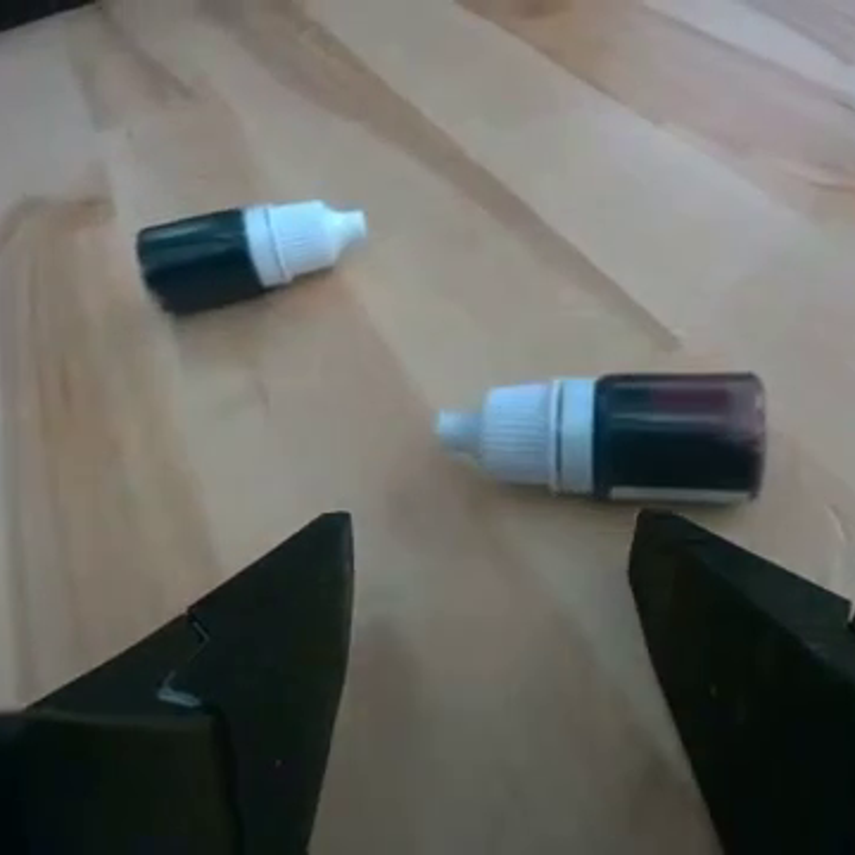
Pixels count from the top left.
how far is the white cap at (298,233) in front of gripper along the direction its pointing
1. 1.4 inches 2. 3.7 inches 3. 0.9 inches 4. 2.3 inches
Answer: 4
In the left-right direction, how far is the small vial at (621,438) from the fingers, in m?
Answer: right 0.013 meters
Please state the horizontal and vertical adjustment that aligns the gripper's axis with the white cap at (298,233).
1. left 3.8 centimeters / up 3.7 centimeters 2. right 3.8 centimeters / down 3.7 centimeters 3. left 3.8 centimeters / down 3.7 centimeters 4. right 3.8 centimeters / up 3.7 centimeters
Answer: 1
